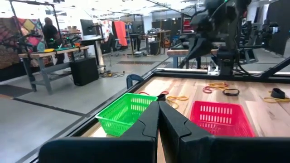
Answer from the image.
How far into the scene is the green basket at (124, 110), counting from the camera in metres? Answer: 0.46 m.
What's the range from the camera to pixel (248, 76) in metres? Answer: 0.64 m.
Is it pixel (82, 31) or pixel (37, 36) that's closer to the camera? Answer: Pixel (37, 36).
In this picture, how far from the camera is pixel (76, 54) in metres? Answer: 3.91 m.
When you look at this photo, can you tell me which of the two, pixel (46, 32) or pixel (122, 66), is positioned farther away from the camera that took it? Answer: Pixel (122, 66).
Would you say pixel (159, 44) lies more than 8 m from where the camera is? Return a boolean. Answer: False
